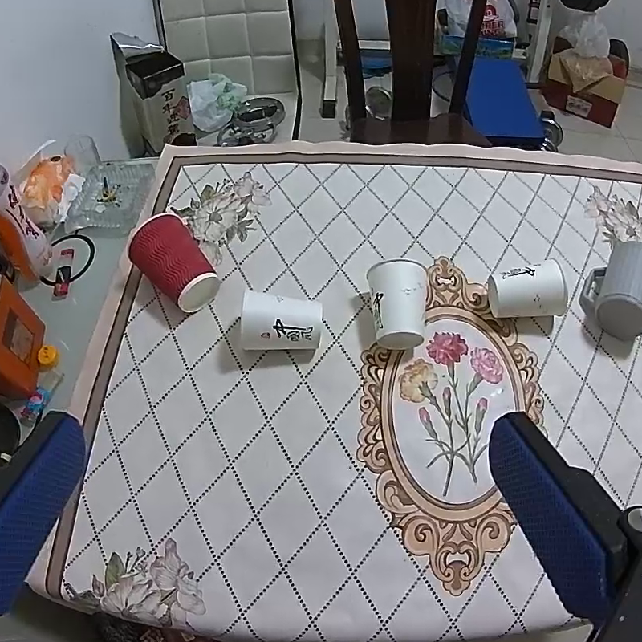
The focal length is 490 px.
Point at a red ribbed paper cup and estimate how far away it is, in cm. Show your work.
Position in the image: (172, 261)
Edge pixels: (142, 223), (206, 304)
Apparent size = sqrt((206 - 142)**2 + (304 - 223)**2) = 103 px
Physical size ~ 13.2 cm
Depth = focal length * physical size / apparent size = 490 * 13.2 / 103 = 62.8 cm
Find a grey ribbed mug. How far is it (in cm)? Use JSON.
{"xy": [627, 288], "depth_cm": 48.9}
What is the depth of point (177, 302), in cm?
58.9
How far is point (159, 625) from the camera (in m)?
0.40
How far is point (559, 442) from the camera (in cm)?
46.4
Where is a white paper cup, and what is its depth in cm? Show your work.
Position in the image: (282, 318)
Edge pixels: (239, 320), (321, 331)
Apparent size = sqrt((321 - 239)**2 + (331 - 320)**2) = 83 px
Physical size ~ 9.2 cm
Depth = focal length * physical size / apparent size = 490 * 9.2 / 83 = 54.3 cm
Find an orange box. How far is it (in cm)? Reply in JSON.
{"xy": [10, 339], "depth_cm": 53.5}
